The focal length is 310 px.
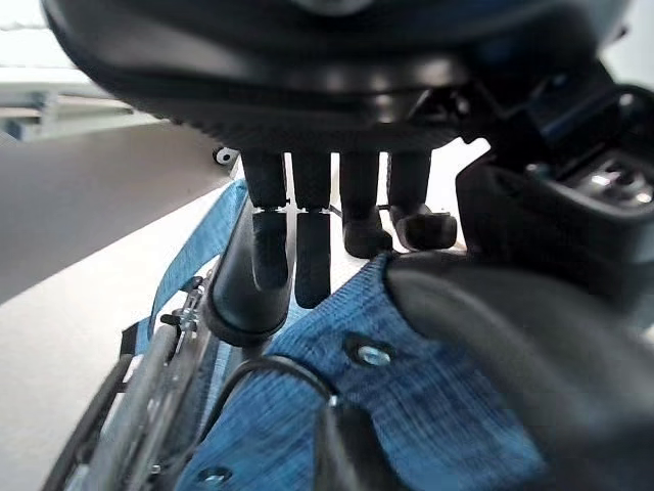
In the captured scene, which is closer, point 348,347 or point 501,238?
point 501,238

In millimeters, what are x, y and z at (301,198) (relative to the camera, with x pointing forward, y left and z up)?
(124, 16, 23)

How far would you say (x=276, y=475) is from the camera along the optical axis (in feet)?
0.516

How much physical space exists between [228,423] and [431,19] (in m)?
0.170

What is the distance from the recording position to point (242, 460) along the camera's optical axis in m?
0.158

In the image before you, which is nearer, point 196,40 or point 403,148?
point 196,40

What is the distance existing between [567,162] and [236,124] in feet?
0.221

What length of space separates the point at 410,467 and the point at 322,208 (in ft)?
0.334

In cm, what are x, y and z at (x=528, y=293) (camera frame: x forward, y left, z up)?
(6.6, -4.0, -0.8)

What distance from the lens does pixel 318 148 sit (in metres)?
0.082

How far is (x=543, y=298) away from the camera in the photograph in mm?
64

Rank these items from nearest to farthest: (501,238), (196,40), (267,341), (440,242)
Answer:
1. (196,40)
2. (501,238)
3. (440,242)
4. (267,341)

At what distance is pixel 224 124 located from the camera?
65 millimetres

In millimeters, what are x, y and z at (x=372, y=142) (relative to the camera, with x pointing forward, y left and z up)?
(77, -8, 28)

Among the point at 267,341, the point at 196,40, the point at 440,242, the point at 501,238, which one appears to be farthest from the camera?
the point at 267,341

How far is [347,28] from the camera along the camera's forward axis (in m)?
0.048

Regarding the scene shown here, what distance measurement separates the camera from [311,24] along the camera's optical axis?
0.155 feet

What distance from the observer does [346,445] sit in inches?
3.12

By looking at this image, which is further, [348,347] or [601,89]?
[348,347]

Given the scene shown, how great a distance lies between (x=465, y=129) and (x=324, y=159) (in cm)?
5.7

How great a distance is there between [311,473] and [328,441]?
9.5 cm

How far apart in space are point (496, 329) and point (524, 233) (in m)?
0.022

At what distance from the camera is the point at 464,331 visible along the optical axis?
7.2 cm
